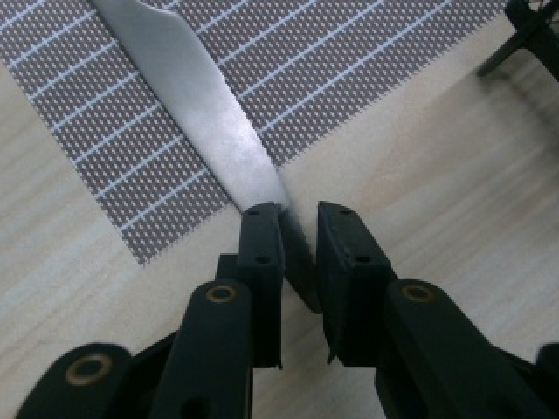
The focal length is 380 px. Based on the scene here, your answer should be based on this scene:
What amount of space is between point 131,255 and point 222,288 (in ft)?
0.173

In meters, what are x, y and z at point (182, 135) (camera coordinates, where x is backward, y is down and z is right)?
(-0.115, -0.023, -0.030)

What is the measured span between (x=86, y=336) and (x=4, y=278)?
0.030m

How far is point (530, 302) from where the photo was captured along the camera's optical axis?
0.375ft

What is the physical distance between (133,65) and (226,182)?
0.050m

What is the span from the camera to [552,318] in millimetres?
114

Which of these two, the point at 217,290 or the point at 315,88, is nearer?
the point at 217,290

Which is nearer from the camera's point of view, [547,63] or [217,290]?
[217,290]

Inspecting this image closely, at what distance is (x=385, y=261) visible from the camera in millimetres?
73

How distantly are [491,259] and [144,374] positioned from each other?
10.2cm

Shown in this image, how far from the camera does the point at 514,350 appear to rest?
0.113 m

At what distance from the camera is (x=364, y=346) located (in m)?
0.076

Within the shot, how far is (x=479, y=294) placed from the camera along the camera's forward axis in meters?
0.114

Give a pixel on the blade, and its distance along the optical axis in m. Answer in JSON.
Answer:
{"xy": [201, 105], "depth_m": 0.105}

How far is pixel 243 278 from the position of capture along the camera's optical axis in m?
0.071

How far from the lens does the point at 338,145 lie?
117 mm

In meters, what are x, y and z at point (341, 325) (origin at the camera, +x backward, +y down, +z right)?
(-0.075, 0.023, 0.012)

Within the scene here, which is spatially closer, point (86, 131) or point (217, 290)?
point (217, 290)
